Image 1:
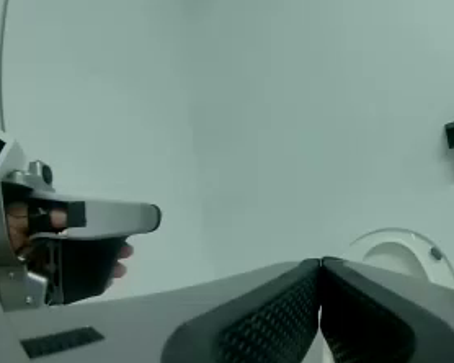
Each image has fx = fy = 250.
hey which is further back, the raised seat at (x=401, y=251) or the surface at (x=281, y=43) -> the surface at (x=281, y=43)
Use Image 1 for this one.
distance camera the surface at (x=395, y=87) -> 72.1 cm
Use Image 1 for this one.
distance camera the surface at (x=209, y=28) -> 104.2 cm
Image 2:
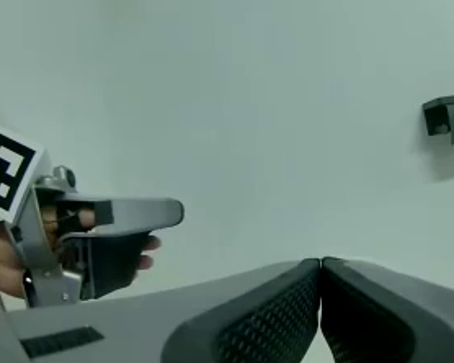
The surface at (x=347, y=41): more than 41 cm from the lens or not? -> yes
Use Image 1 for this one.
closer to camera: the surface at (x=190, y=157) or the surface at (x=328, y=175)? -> the surface at (x=328, y=175)
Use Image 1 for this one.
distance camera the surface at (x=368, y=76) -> 76.4 cm
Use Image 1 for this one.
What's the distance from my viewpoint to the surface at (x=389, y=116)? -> 74.7 cm
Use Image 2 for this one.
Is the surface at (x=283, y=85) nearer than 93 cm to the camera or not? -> yes
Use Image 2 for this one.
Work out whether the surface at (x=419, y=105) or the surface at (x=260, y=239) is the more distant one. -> the surface at (x=260, y=239)
